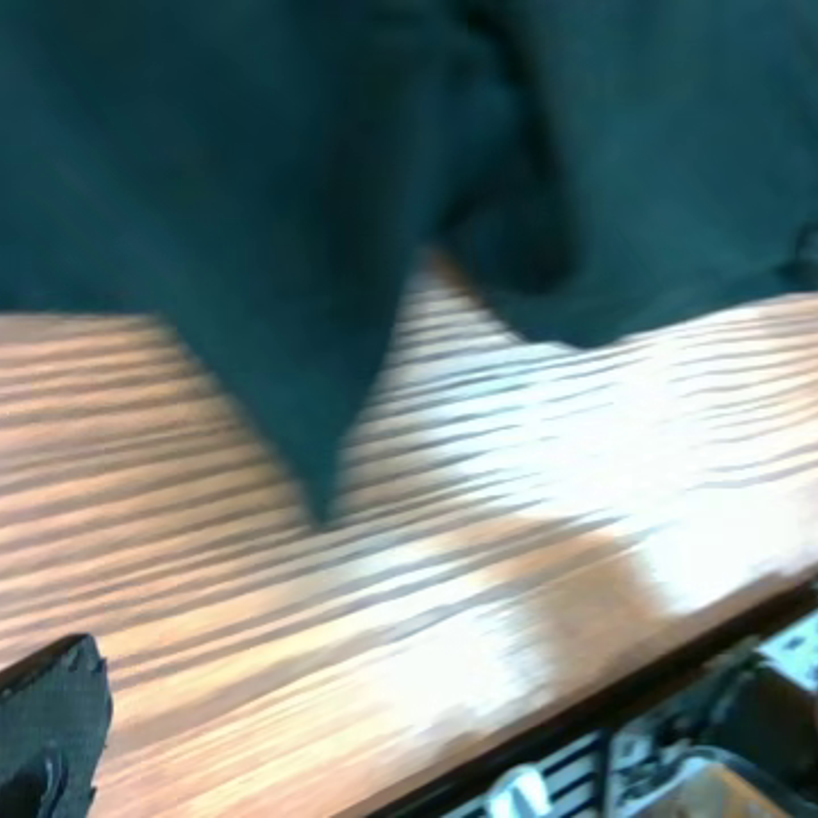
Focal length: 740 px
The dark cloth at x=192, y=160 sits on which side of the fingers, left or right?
left
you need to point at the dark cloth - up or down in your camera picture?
up
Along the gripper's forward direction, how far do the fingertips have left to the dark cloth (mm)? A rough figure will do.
140 mm
